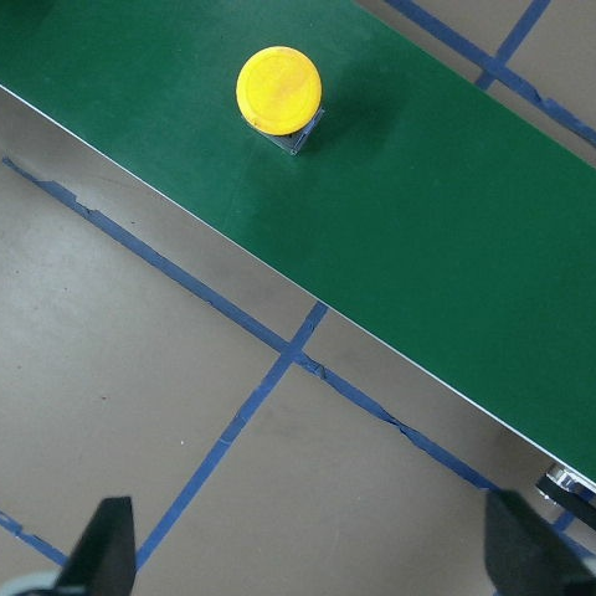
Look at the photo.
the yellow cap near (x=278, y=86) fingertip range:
17.6cm
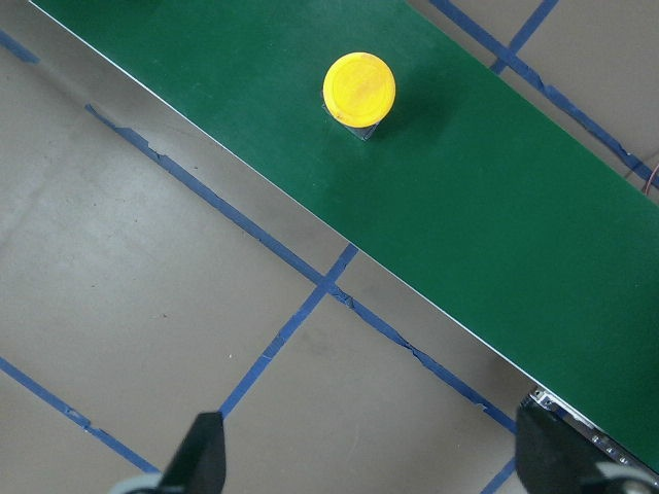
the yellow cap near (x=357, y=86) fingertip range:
17.4cm
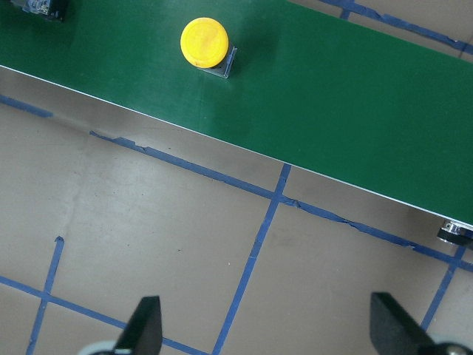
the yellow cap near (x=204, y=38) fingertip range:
22.2cm
